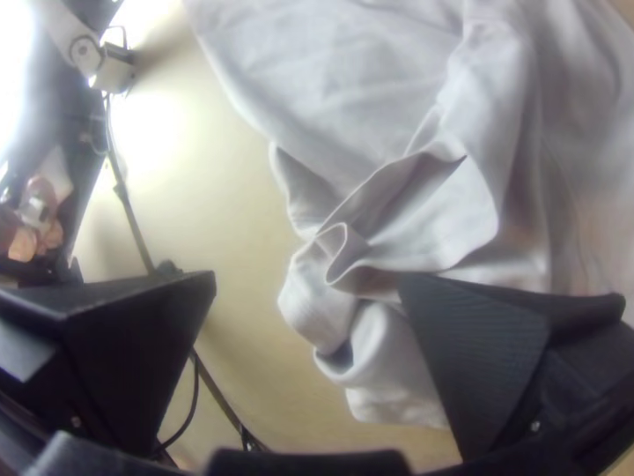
Which of the point at (396, 258) or the point at (504, 375) is the shorter distance from the camera?

The point at (504, 375)

Looking at this photo, what's the depth of the crumpled shirt at (406, 220)?

15.8 cm

Say the depth of the point at (242, 31).

24.3 cm

Depth-wise, which is further back, the point at (379, 189) or the point at (205, 442)?

The point at (205, 442)

